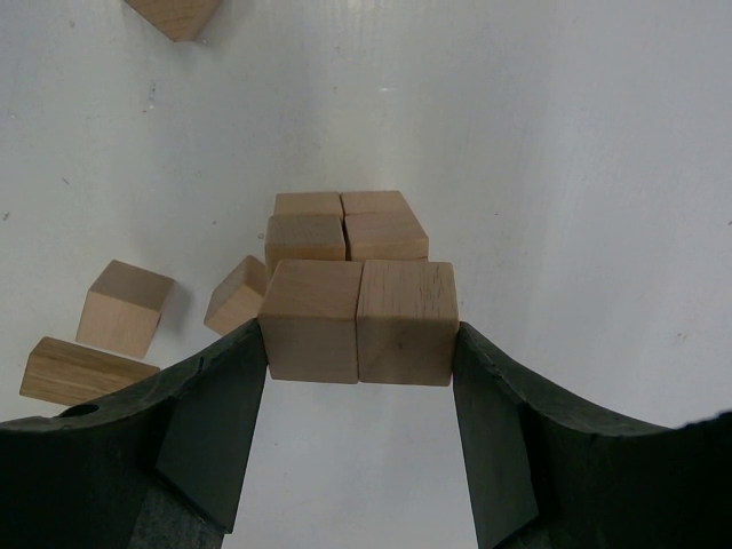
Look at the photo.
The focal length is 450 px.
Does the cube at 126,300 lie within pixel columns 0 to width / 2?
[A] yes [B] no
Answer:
[A] yes
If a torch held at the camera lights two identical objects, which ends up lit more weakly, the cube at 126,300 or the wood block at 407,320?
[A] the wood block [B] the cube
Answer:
[B] the cube
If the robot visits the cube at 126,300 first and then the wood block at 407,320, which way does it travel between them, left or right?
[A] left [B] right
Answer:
[B] right
